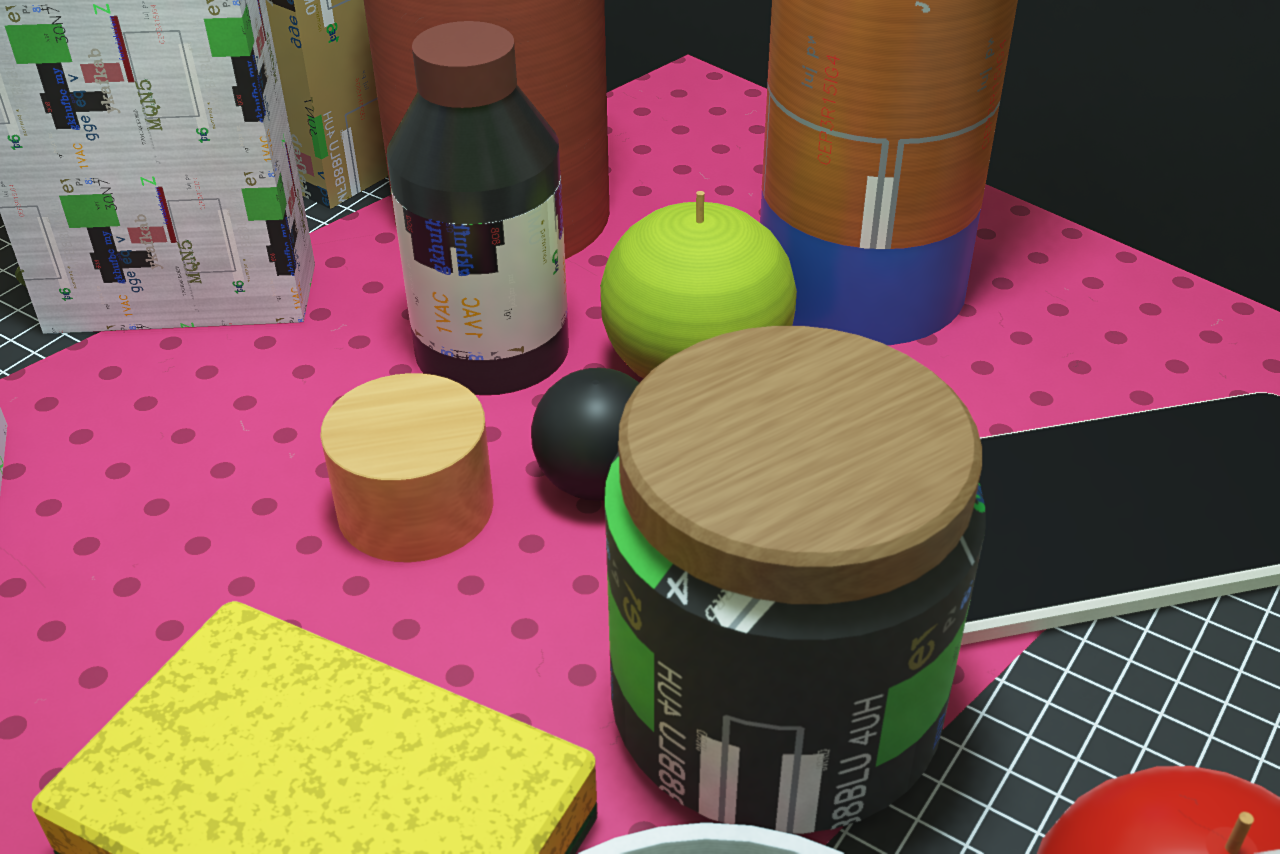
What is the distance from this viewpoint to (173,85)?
0.44m

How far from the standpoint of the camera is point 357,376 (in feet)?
1.56

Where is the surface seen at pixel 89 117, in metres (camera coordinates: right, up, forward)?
(-0.173, 0.097, 0.443)

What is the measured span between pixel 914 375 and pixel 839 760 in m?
0.09

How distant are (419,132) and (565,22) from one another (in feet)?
0.27

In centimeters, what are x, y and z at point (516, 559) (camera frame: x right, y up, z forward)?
(-3.6, -3.9, 41.1)

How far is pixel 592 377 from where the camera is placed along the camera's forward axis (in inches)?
16.22

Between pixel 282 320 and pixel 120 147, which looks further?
pixel 282 320

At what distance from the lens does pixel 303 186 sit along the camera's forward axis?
0.56 metres

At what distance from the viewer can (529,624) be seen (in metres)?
0.39

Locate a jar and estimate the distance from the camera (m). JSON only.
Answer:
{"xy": [789, 573], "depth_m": 0.281}

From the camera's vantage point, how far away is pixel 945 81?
16.69 inches

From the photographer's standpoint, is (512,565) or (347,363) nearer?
(512,565)

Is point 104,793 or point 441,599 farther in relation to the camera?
point 441,599

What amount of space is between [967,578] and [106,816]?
19.9cm

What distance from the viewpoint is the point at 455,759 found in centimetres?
32.9

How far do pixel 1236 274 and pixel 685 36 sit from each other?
0.35m

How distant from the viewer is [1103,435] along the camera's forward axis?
438 millimetres

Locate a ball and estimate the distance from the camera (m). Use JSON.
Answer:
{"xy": [581, 429], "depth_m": 0.403}
